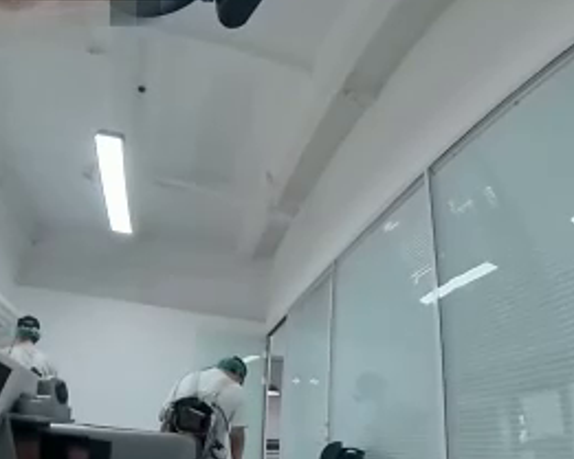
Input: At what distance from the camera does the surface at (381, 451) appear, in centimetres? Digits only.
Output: 125.9
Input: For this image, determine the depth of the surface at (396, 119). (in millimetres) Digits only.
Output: 2148
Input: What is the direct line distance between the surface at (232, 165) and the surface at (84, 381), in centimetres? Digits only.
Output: 265.3
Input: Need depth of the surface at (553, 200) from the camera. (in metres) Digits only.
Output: 0.851
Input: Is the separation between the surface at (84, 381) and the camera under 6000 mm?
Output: Yep.
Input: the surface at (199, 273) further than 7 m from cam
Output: Nope.
